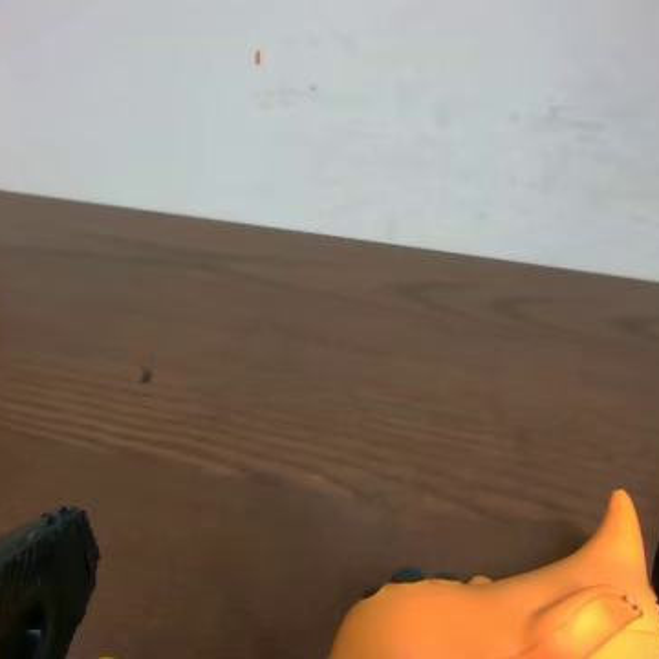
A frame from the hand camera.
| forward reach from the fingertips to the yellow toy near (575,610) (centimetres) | 6.1 |
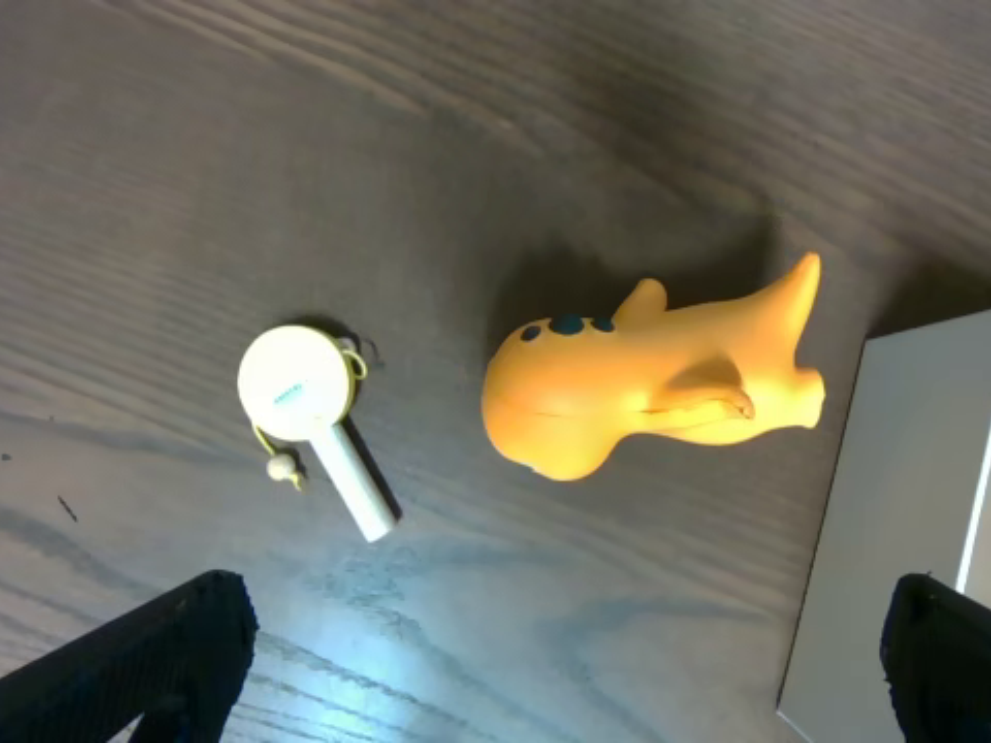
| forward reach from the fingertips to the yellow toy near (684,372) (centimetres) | 16.1 |
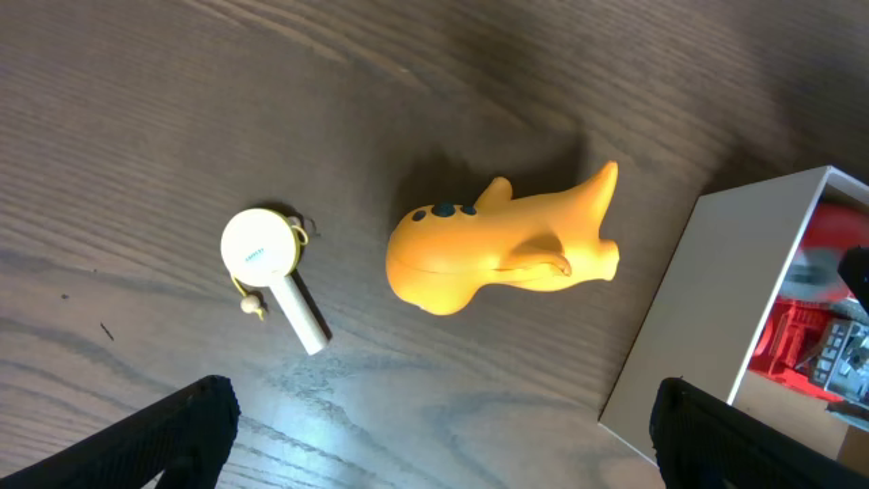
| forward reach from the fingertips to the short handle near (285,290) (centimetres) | 17.2 |
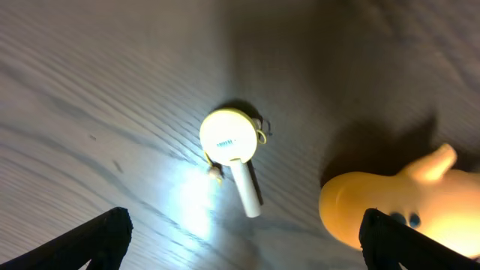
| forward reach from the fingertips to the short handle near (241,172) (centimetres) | 10.8 |
